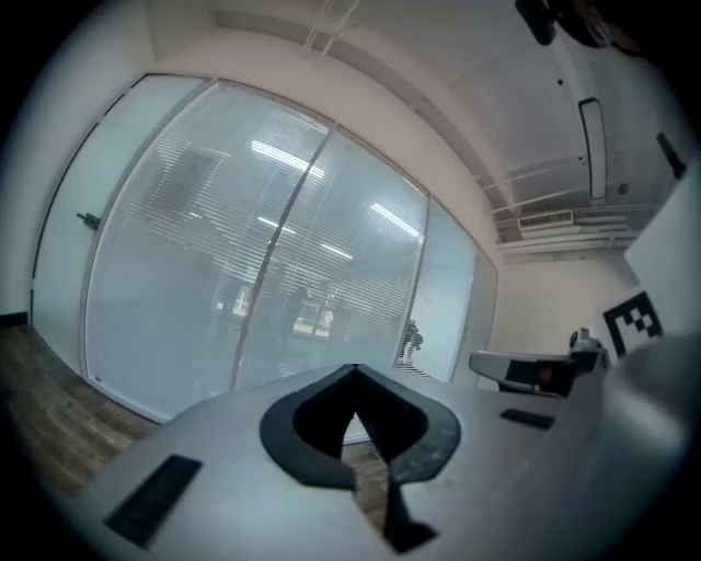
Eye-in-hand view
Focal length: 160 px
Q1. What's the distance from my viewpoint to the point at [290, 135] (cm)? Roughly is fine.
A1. Maybe 89 centimeters.

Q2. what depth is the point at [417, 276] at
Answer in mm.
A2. 1379 millimeters or so.

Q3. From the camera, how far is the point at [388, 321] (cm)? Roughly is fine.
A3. About 123 centimeters from the camera.

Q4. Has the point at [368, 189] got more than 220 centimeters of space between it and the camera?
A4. No

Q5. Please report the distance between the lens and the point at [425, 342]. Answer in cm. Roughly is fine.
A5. Approximately 144 centimeters.

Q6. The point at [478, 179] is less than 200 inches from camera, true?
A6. Yes

